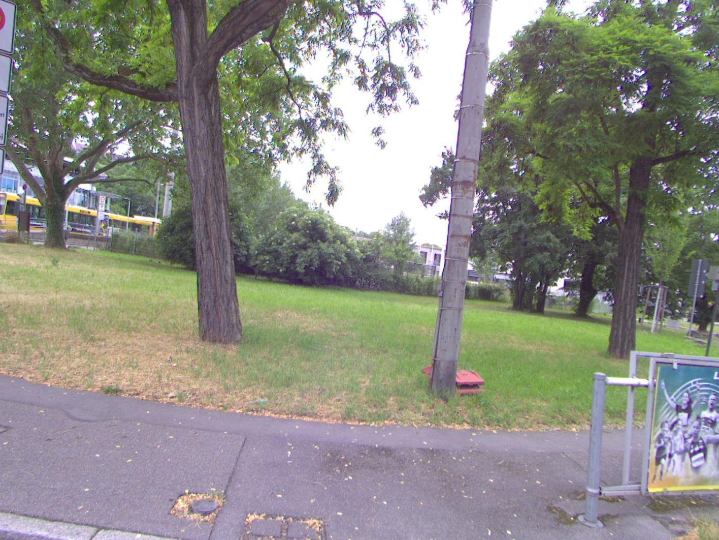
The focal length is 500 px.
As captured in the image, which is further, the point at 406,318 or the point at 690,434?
the point at 406,318

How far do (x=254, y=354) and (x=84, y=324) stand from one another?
8.58ft

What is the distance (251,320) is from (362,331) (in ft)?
7.40

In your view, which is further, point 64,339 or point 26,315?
point 26,315

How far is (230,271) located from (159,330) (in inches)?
62.1

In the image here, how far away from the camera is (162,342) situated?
6.84m

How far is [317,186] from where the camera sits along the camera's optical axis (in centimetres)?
1161

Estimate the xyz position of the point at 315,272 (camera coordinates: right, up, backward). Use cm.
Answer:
(-228, -12, -2545)

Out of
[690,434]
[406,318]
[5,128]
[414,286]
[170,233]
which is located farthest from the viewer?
[414,286]

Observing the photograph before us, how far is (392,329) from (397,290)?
19.2m

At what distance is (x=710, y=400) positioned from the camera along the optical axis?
12.0 feet

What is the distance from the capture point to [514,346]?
1091 cm

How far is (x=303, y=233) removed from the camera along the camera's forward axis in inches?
946

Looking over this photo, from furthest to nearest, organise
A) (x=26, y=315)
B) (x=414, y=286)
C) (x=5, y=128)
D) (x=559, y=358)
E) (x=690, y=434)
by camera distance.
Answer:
1. (x=414, y=286)
2. (x=559, y=358)
3. (x=26, y=315)
4. (x=5, y=128)
5. (x=690, y=434)

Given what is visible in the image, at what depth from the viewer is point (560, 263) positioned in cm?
2951

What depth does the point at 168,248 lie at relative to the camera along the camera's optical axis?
25714mm

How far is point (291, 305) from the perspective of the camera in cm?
1292

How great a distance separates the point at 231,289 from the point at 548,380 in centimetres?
456

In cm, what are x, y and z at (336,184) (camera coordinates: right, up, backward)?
(-54, 191, -1177)

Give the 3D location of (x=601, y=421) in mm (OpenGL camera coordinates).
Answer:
(2821, -1705, -5829)

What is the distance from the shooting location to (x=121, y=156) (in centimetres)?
2466

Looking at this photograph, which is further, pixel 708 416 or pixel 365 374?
pixel 365 374

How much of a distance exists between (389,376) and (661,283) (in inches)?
1024
